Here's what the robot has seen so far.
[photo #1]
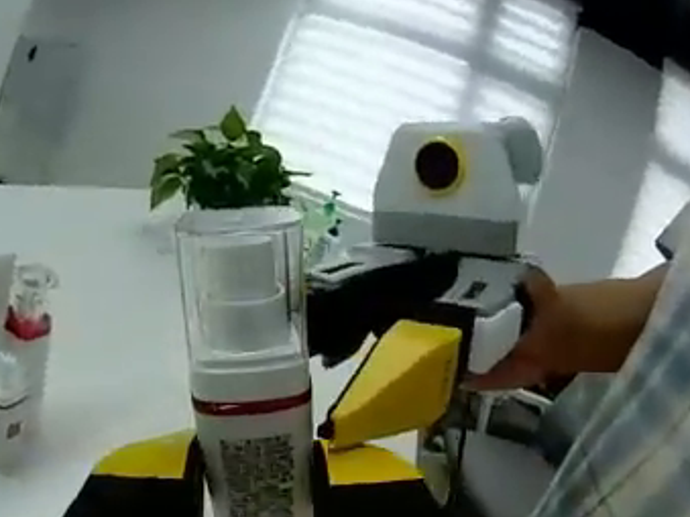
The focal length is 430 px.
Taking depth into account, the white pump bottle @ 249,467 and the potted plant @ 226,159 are ninety-six centimetres apart.
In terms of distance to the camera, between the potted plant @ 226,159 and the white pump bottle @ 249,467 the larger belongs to the potted plant.
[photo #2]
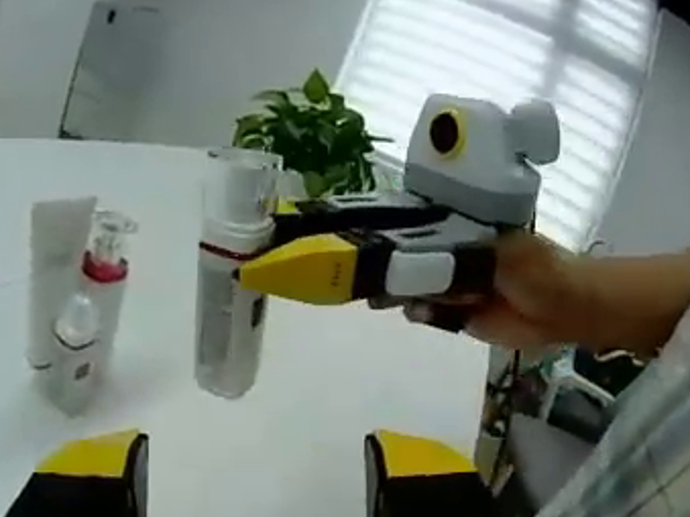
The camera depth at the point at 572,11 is one hundred eighty-nine centimetres.
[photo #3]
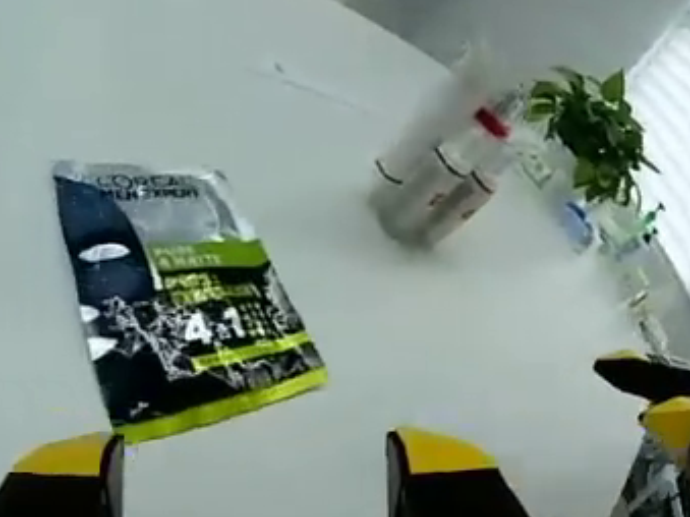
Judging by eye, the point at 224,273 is twenty-three centimetres from the camera.
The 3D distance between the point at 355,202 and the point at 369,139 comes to fourteen centimetres.
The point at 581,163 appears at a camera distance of ninety-one centimetres.
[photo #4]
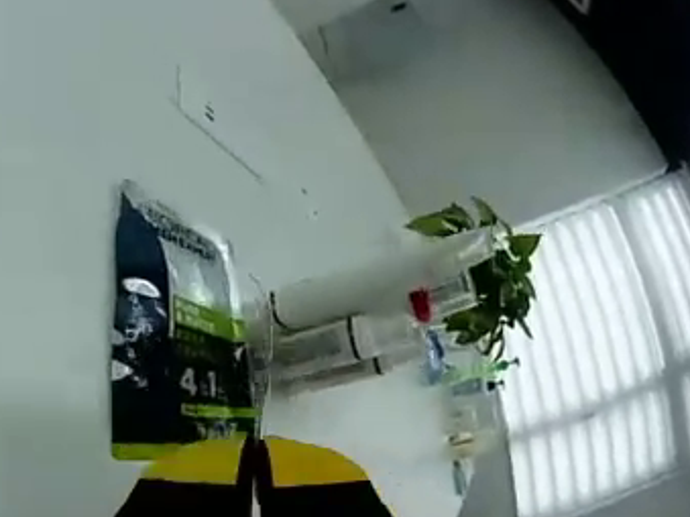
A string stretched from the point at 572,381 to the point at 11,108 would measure two hundred fifty centimetres.
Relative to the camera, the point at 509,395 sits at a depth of two hundred fifteen centimetres.
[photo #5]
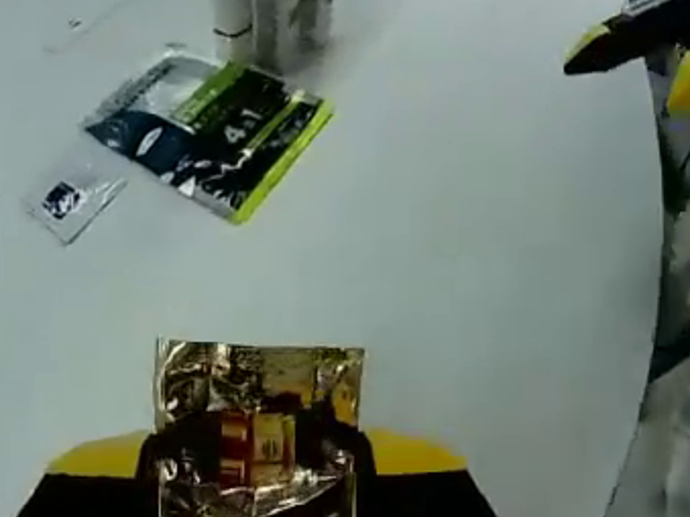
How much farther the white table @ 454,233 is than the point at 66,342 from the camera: seven centimetres.
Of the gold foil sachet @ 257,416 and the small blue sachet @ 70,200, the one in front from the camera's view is the gold foil sachet.
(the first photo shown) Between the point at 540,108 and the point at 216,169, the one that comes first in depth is the point at 216,169.
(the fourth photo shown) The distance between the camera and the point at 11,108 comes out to fifteen centimetres.
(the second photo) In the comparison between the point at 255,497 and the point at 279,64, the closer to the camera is the point at 255,497.
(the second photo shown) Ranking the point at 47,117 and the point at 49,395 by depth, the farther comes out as the point at 47,117.
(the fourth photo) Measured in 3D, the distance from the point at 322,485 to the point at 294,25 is three hundred eight centimetres.
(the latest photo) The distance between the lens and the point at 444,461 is nine centimetres.
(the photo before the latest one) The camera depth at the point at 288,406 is thirty-three centimetres.
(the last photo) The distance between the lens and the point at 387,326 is twenty-four centimetres.
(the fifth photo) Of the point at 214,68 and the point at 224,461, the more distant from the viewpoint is the point at 214,68.
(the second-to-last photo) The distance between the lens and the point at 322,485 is eight centimetres.
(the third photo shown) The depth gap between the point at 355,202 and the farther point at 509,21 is two hundred three centimetres.
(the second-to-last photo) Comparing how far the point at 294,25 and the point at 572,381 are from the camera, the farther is the point at 294,25.
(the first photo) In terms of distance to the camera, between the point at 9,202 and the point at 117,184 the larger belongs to the point at 117,184.
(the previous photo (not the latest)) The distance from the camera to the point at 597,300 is two hundred fourteen centimetres.
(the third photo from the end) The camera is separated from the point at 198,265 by twenty-two centimetres.
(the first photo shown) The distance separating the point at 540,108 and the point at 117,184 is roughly two hundred seventy-two centimetres.
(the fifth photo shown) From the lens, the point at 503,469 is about twenty-one centimetres away.
